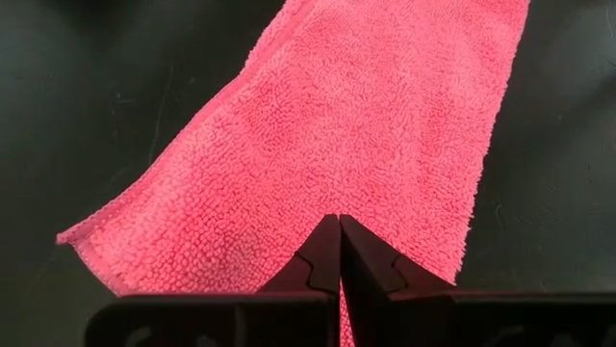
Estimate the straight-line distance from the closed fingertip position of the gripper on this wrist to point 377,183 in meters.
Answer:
0.057

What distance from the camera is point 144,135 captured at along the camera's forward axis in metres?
0.149

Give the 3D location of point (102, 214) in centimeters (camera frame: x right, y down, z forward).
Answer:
(-8.8, 1.6, 13.0)

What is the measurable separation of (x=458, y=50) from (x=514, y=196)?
10.2 cm

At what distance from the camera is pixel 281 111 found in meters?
0.164

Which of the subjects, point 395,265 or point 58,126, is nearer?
point 395,265

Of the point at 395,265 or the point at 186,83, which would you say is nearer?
the point at 395,265

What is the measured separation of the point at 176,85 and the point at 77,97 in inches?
1.83

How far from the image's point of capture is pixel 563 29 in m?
0.230

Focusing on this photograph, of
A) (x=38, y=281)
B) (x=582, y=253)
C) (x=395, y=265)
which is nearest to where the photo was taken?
(x=395, y=265)

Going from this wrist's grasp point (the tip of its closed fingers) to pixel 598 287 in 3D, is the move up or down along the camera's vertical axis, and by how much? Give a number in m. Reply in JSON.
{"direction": "down", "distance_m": 0.035}

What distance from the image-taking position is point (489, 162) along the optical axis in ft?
0.570

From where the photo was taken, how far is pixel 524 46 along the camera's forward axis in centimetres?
21.6

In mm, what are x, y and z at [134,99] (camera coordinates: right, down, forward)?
(-89, -39, 155)

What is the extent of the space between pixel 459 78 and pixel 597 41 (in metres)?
0.130

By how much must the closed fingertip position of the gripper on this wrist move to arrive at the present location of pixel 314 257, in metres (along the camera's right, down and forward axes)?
(-0.009, 0.000, -0.037)

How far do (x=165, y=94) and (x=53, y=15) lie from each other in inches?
3.19

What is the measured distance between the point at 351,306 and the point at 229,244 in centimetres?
6.9

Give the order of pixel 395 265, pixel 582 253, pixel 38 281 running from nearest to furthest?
pixel 395 265 → pixel 38 281 → pixel 582 253

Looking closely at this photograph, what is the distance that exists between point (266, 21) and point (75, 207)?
14.2 centimetres

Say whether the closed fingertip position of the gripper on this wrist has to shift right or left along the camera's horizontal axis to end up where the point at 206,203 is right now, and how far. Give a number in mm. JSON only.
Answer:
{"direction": "left", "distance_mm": 57}

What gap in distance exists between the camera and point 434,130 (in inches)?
6.99

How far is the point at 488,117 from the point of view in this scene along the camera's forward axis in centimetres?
18.8

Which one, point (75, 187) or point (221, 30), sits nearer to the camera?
point (75, 187)

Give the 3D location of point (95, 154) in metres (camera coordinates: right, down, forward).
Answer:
(-0.098, -0.010, 0.141)

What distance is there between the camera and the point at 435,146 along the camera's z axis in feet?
0.570

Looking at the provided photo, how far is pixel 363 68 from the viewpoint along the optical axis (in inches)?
7.23
